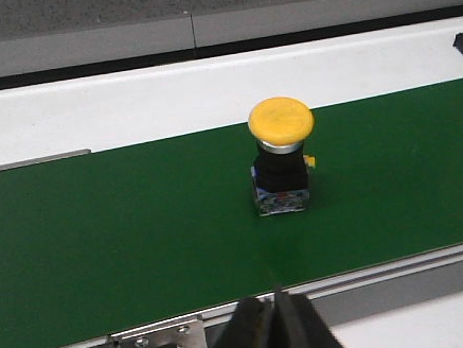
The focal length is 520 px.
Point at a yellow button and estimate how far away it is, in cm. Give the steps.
Location: (282, 122)
Edge pixels: (248, 122), (314, 122)
Size in pixels = 314 - 248 = 66 px
Real size: about 3.8 cm
Depth = focal length * real size / size in pixels = 520 * 3.8 / 66 = 29.9 cm
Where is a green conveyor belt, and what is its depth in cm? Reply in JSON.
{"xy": [105, 242], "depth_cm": 34.0}
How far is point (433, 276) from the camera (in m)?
0.398
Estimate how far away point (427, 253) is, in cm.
33.5
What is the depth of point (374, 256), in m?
0.332
